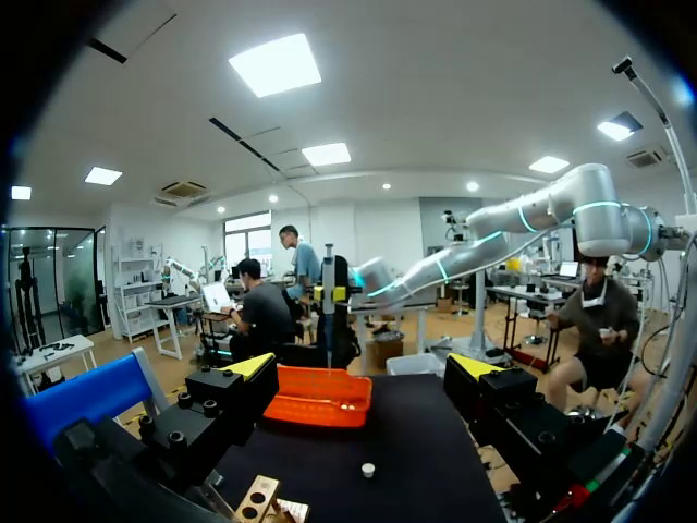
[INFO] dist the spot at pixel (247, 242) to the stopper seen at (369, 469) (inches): 242.0
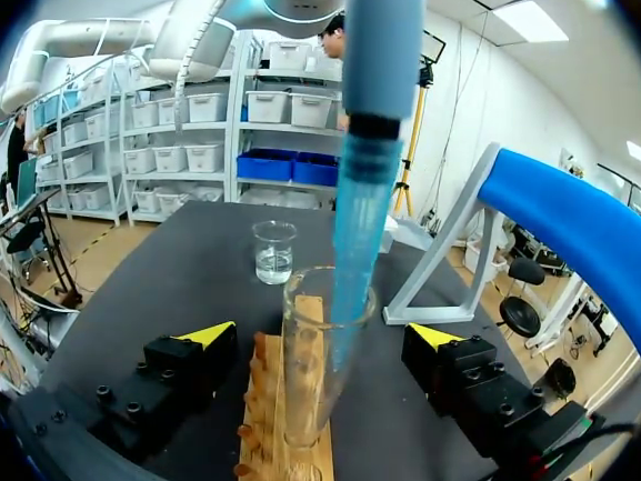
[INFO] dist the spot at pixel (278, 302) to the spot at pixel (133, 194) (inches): 97.4
